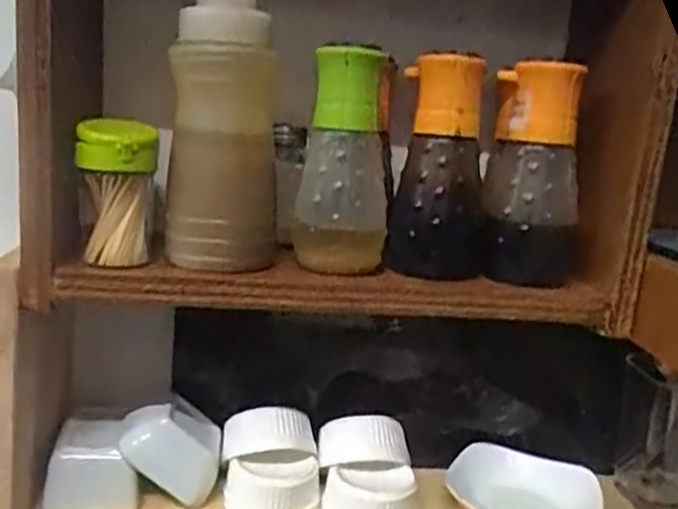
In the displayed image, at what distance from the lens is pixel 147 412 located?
0.508 m

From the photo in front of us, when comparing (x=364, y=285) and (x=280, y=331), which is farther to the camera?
(x=280, y=331)

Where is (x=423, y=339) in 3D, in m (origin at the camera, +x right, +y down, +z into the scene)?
(0.068, 0.069, 0.583)

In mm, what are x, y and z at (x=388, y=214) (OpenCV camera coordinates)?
(32, -26, 462)

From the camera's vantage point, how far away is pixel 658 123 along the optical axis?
0.429m

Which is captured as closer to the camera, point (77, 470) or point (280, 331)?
point (77, 470)

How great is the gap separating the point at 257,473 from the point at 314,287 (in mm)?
157

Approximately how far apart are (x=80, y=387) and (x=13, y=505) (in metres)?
0.114

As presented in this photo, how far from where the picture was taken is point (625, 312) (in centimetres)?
45.2

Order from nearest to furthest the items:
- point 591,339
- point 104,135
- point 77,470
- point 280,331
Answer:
point 104,135
point 77,470
point 280,331
point 591,339

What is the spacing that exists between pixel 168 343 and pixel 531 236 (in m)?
0.273

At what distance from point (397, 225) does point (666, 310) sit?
0.558 ft

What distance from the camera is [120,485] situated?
493mm

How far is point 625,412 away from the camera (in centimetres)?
59.2

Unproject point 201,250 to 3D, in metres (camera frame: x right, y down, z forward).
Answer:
(-0.086, -0.003, 0.448)

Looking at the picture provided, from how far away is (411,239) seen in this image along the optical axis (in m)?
0.456

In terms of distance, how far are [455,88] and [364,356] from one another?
23.9 centimetres

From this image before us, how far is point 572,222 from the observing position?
47.1 cm

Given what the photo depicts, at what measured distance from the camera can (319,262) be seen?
0.452 metres

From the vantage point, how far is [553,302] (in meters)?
0.447

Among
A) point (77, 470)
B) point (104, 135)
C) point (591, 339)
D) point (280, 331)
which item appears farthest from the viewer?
point (591, 339)

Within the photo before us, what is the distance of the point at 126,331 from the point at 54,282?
0.111m

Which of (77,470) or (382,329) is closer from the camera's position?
(77,470)
